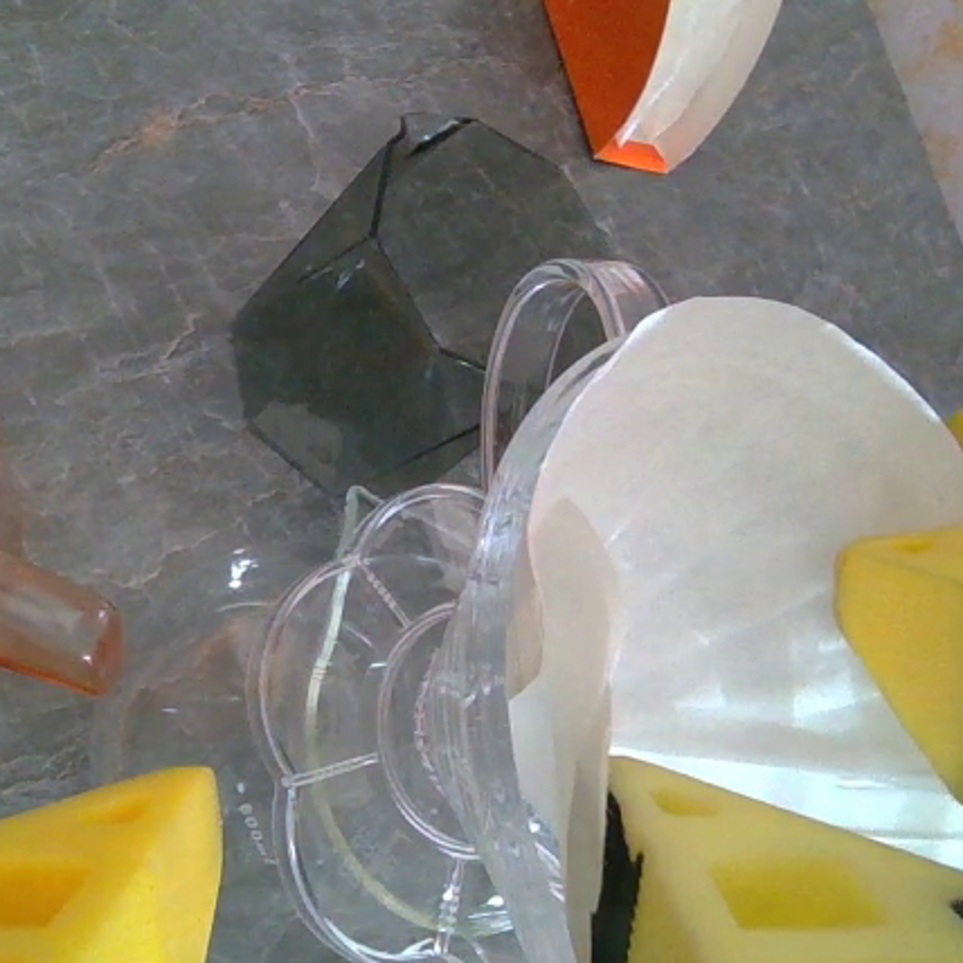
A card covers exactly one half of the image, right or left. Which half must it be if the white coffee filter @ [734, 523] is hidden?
Right
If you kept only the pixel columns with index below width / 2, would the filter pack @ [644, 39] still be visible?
No
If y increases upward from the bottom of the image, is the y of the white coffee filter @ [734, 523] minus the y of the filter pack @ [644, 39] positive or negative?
Negative
